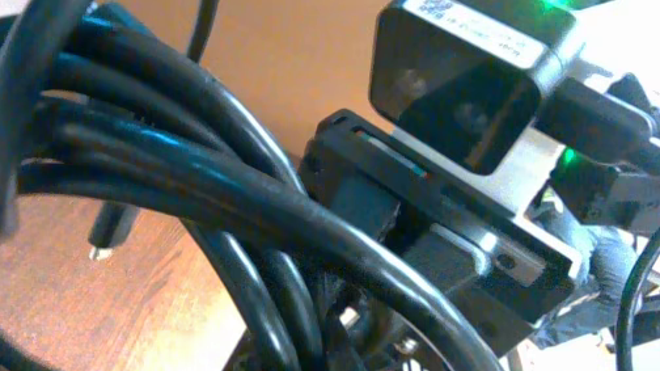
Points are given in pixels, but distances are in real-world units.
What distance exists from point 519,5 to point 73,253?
50.6cm

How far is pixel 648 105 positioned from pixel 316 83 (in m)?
0.640

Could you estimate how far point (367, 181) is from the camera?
14.2 centimetres

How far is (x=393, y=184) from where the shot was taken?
0.140 meters

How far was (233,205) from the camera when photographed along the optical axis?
0.070 meters

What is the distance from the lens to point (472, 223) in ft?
0.455

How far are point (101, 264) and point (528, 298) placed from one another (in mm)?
463

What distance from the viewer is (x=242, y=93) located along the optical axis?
81.9 centimetres

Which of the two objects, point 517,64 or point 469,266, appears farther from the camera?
point 469,266

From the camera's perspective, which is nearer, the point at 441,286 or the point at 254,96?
the point at 441,286

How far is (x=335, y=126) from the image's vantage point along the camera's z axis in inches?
6.13

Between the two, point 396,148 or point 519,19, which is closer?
point 519,19

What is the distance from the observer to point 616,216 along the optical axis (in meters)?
0.200

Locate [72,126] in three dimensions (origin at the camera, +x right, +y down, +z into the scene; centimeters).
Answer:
(-4.5, -1.0, 7.1)

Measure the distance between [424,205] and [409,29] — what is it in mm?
55

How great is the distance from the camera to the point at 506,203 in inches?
5.69

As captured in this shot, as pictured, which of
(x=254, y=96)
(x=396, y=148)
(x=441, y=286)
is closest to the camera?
(x=441, y=286)

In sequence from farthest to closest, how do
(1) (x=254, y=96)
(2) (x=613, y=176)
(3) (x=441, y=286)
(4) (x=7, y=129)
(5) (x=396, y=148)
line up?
(1) (x=254, y=96) > (2) (x=613, y=176) > (5) (x=396, y=148) > (3) (x=441, y=286) > (4) (x=7, y=129)

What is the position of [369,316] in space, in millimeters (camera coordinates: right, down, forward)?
(11, 35, 114)

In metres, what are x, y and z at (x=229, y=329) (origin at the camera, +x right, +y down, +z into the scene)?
(-0.118, 0.169, 0.491)

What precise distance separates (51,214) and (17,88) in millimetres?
505

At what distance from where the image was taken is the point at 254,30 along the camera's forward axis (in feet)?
2.488

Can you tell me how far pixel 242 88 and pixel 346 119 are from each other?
0.697m
